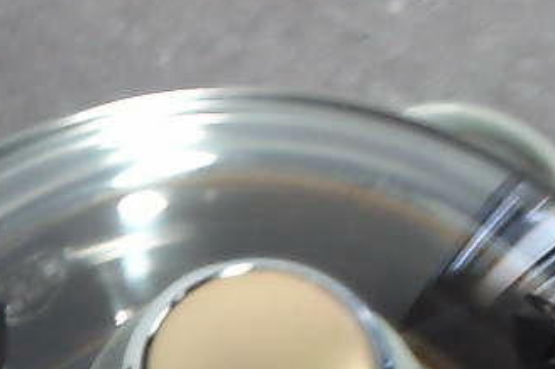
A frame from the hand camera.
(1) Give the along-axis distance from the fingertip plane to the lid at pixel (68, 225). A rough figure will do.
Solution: approximately 9 cm
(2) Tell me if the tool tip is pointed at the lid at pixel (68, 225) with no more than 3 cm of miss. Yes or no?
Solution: no
